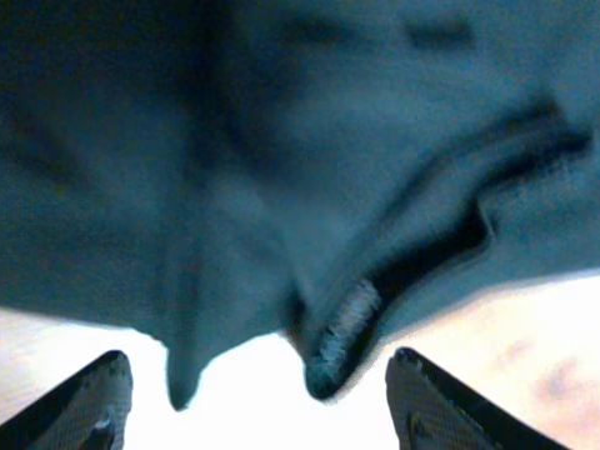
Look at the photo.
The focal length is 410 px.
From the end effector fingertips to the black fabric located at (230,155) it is 8 centimetres.
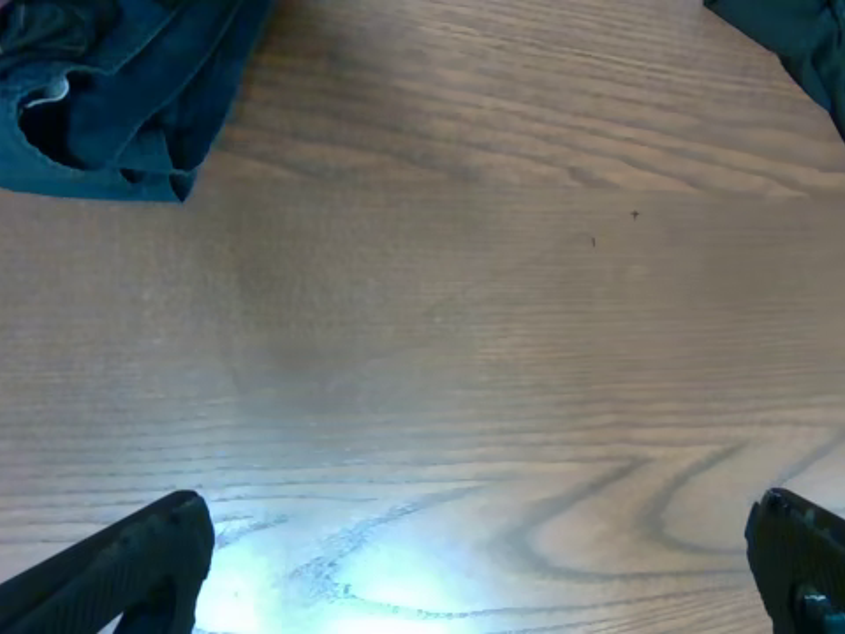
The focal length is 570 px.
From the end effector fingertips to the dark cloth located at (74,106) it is 23 centimetres.
